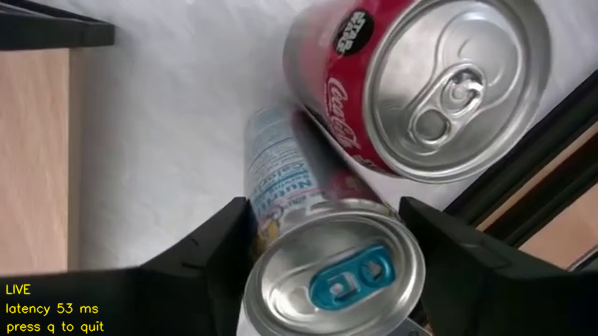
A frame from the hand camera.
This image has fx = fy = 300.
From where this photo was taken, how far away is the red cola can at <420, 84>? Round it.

8cm

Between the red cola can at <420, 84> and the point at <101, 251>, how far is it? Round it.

23cm

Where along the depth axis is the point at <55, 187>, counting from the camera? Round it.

14cm

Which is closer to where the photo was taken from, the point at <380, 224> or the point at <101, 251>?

the point at <380, 224>

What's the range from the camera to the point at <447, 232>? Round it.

8cm

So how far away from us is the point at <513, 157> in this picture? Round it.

24cm

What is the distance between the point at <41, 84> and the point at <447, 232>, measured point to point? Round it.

16cm

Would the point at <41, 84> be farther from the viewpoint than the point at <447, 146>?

yes

